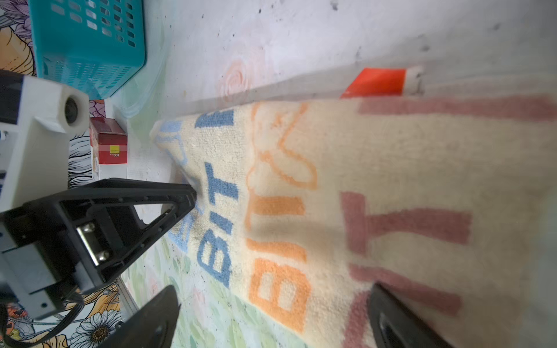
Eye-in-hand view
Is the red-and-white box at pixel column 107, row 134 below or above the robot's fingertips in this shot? above
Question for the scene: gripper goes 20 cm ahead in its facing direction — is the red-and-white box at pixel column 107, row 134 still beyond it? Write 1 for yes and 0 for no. 1
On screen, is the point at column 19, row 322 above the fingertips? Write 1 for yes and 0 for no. 0
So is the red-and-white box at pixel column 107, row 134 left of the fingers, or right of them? left
